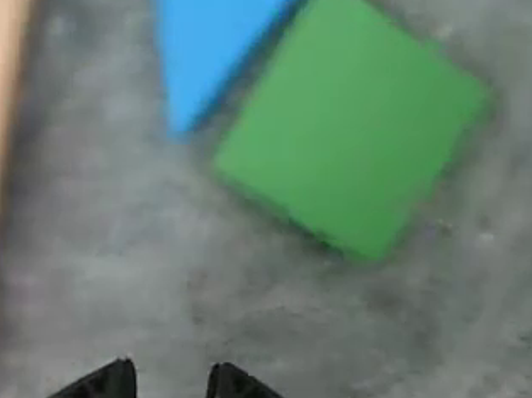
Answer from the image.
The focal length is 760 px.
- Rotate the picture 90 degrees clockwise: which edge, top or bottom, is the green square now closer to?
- Bottom.
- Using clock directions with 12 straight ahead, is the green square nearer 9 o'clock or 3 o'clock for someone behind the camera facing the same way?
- 3 o'clock.
